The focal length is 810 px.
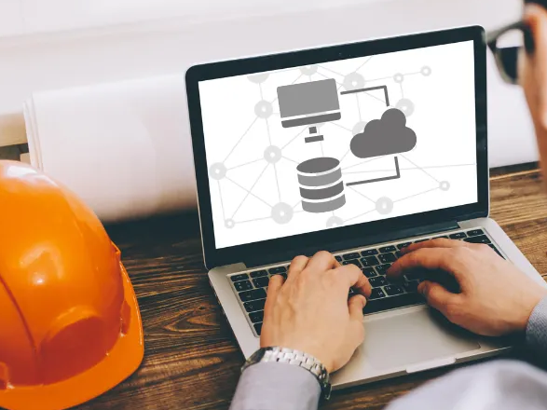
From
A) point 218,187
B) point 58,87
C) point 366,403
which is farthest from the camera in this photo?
point 58,87

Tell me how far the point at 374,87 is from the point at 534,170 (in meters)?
0.39

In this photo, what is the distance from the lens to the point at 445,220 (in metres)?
1.12

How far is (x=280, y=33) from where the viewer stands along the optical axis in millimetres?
1368

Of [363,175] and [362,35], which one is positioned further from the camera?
[362,35]

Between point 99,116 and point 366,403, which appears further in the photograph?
point 99,116

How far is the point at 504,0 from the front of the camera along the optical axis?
148 cm

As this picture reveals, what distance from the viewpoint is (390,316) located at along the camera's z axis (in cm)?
97

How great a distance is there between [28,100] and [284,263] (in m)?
0.42

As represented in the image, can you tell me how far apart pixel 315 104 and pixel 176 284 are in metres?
0.30

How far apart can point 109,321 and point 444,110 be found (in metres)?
0.52

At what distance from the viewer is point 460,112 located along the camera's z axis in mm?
1093

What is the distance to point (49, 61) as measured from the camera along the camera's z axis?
1.29m

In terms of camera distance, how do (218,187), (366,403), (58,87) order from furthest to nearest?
(58,87)
(218,187)
(366,403)

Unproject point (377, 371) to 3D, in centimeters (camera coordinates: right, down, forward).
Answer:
(11, 18, 88)

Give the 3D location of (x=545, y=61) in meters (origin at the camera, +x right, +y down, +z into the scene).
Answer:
(0.19, -0.10, 0.57)

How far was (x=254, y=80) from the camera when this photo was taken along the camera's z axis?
102 centimetres

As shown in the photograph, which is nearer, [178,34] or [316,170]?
[316,170]

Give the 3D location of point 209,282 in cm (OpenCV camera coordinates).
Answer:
(-9, 10, 107)

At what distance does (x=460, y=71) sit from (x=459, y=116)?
61 millimetres

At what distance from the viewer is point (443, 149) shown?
110cm

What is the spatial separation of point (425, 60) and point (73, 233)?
513mm

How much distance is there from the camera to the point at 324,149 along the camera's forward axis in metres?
1.06
